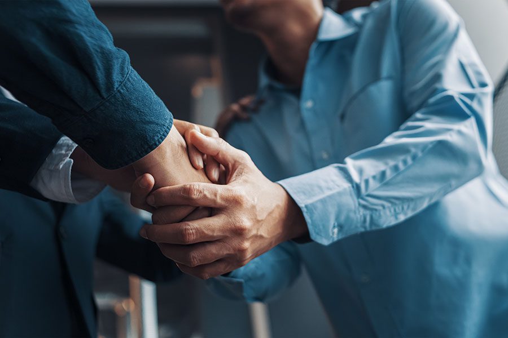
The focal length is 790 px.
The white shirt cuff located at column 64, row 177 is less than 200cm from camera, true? Yes
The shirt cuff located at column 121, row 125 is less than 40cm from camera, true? No
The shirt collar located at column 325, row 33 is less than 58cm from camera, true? No
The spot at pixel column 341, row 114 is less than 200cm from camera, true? Yes
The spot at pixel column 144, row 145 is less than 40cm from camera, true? No
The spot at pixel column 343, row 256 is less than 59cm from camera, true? No
